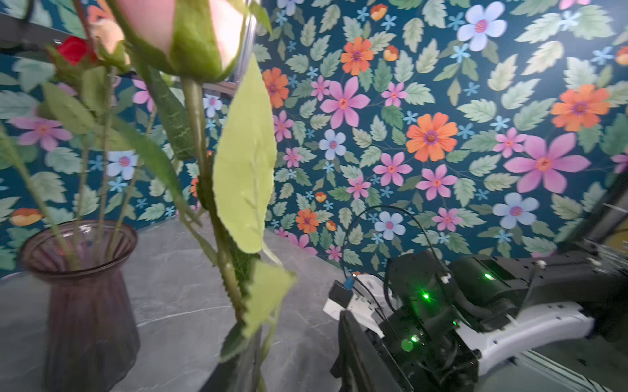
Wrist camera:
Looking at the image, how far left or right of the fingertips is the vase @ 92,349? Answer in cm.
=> left by 26.4 cm
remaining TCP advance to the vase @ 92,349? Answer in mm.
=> ~101 mm
